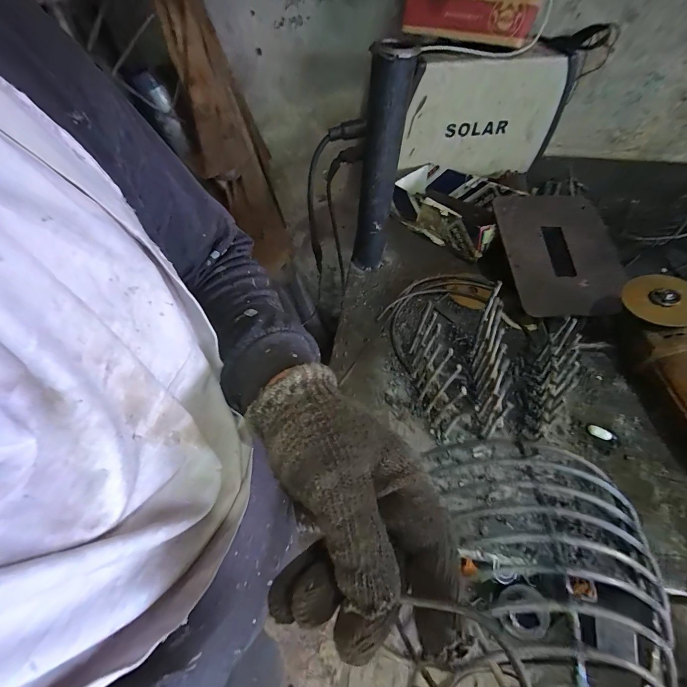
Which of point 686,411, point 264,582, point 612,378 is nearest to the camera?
point 264,582

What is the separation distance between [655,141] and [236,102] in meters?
1.020

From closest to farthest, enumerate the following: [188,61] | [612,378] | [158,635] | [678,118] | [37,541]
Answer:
[37,541] < [158,635] < [612,378] < [188,61] < [678,118]

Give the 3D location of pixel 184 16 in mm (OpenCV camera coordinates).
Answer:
(-291, -601, 608)

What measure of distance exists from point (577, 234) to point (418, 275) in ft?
0.856

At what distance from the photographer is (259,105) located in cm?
91.0

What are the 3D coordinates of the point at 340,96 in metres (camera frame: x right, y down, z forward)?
(-0.008, -0.630, 0.844)

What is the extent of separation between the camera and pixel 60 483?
0.488 feet

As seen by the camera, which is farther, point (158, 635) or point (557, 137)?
point (557, 137)

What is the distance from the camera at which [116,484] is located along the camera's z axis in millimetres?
158

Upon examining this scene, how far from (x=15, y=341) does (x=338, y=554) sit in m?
0.157

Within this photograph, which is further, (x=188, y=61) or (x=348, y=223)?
(x=348, y=223)

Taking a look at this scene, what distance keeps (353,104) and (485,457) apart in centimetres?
88.9

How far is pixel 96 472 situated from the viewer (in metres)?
0.154

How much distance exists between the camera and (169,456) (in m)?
0.207

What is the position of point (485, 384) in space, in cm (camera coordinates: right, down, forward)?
(17.2, 5.0, 40.1)

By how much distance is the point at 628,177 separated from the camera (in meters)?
0.802

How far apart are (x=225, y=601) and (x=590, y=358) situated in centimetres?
52.6

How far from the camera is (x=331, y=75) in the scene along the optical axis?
810mm

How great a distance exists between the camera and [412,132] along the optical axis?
0.662m

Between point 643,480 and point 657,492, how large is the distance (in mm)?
15

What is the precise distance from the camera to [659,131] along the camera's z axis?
80.0cm

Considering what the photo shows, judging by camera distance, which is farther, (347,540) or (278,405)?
(278,405)
